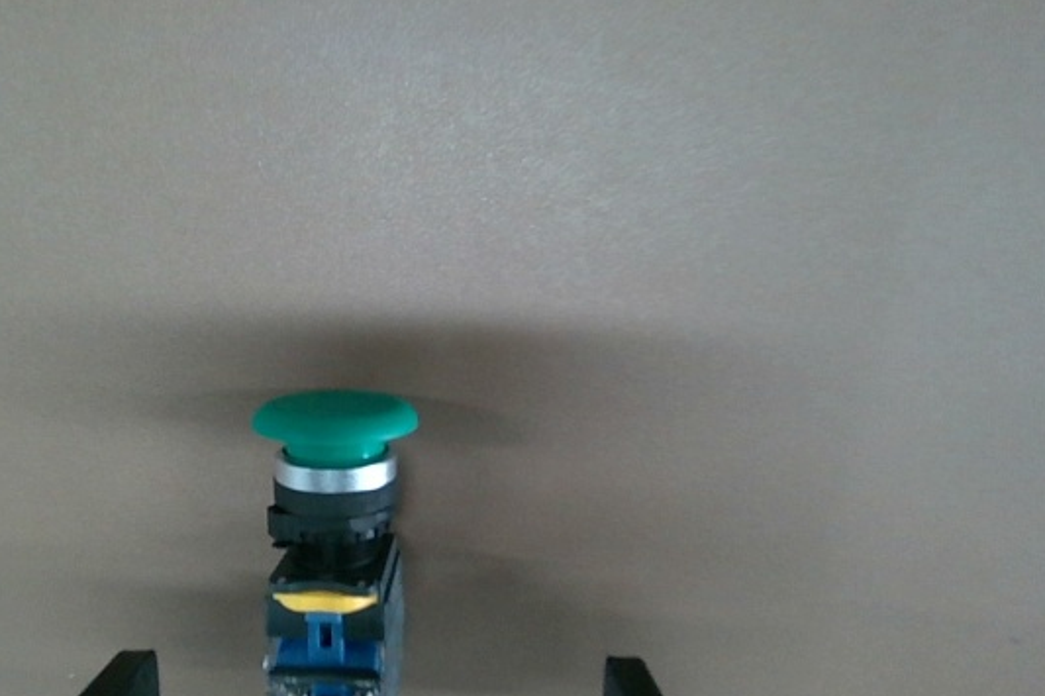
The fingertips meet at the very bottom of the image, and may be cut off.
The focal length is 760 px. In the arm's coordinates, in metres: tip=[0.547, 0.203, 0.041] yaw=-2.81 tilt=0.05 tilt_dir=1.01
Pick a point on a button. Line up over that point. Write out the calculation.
Button: pixel (332, 553)
Where the gripper would land: (394, 642)
Offset right in the picture ≈ -0.015 m
Offset up in the picture ≈ 0.021 m
Picture right, in the arm's axes = (cos(yaw), sin(yaw)) = (cos(-2.81), sin(-2.81)) = (-0.946, -0.326)
Picture up, in the arm's axes = (-sin(yaw), cos(yaw)) = (0.326, -0.946)
Move = offset right × picture right + offset up × picture up = -0.015 × (-0.946, -0.326) + 0.021 × (0.326, -0.946) = (0.021, -0.015) m
New position = tip + move = (0.547, 0.203) + (0.021, -0.015) = (0.568, 0.188) m
Distance to move = √(0.021² + (-0.015)²) = 0.026 m
Lined up already (within 0.02 m)? 0.026 ≥ 0.02, so no
